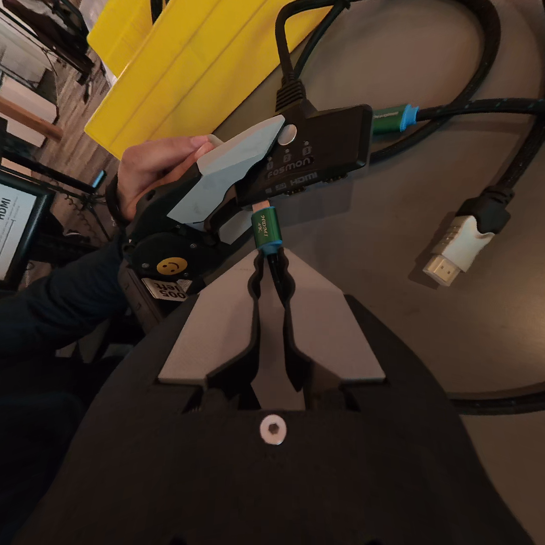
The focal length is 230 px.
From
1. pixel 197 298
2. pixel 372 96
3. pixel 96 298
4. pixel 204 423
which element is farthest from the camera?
pixel 96 298

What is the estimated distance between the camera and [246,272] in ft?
0.361

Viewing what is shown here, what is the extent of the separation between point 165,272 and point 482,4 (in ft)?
0.978

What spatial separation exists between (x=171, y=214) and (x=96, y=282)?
0.249 meters

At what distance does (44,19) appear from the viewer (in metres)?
2.574

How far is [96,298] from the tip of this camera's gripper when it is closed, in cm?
32.5

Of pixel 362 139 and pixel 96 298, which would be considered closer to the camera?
pixel 362 139

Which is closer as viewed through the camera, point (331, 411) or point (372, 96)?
point (331, 411)

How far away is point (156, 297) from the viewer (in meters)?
0.179

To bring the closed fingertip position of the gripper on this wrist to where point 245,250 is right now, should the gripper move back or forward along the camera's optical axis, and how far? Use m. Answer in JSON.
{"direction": "forward", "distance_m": 0.073}

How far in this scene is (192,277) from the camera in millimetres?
228

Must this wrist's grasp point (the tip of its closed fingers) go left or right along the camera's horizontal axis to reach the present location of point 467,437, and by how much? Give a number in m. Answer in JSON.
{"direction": "right", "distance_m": 0.045}

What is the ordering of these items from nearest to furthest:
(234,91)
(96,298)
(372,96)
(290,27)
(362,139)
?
(362,139) < (372,96) < (290,27) < (234,91) < (96,298)

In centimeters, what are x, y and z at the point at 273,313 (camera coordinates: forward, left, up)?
(19.4, -0.1, -3.5)

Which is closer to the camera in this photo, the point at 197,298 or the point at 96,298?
the point at 197,298

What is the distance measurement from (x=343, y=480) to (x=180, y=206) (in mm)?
164

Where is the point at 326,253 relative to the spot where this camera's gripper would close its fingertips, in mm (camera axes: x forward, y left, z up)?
(28, -43, 1)

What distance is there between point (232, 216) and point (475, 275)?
16.7 centimetres

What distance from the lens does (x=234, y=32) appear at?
0.213 m

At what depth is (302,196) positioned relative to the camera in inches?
7.99

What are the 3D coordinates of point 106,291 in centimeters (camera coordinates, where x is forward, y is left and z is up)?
(33.2, 24.2, -2.8)

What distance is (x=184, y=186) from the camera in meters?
0.150

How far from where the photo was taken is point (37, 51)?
4356mm

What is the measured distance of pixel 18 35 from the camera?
4.032 m

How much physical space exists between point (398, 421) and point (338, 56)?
288 millimetres

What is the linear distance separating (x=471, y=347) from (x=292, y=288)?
0.108 meters

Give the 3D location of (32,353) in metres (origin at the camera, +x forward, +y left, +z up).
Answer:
(0.350, 0.367, -0.124)
